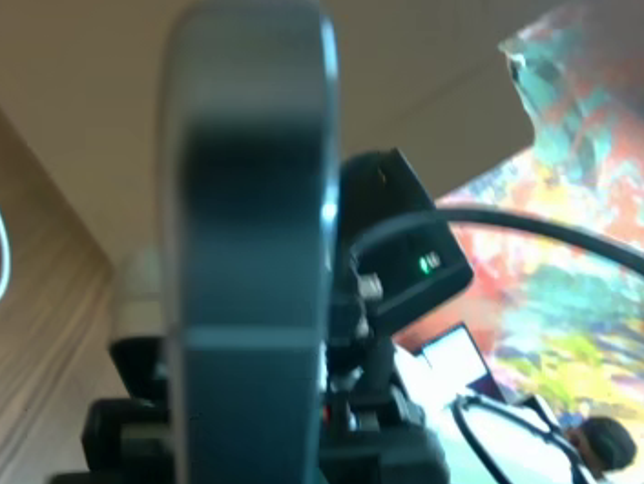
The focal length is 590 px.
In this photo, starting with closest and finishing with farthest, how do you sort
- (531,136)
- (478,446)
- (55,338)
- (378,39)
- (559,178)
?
(478,446)
(55,338)
(378,39)
(531,136)
(559,178)

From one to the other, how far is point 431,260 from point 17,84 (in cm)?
79.2

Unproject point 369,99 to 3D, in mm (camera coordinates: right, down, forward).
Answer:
(63, -199, 854)

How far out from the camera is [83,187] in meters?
0.87

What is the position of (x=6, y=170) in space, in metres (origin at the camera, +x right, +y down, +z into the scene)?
(-0.423, -0.096, 0.755)

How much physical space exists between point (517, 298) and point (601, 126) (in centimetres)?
73.0

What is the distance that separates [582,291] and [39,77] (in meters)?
2.29

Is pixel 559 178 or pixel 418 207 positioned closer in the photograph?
pixel 418 207

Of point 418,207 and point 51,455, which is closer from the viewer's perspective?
point 418,207

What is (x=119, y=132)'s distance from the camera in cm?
84.9

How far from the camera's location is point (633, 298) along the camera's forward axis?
8.302ft

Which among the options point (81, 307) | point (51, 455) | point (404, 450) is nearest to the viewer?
point (404, 450)

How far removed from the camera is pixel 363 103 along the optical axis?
0.85 metres

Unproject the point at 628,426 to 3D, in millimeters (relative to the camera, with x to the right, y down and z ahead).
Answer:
(1326, 808, 2672)

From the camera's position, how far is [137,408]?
0.18 meters

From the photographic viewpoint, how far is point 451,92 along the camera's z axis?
0.86m

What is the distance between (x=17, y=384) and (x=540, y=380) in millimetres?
2441

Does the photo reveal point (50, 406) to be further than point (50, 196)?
No

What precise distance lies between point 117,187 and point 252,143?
2.917ft

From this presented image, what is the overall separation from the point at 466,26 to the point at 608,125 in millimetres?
1750

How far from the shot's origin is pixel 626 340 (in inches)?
101.43

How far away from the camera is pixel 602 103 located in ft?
7.64

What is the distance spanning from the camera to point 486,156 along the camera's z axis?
89.8 centimetres
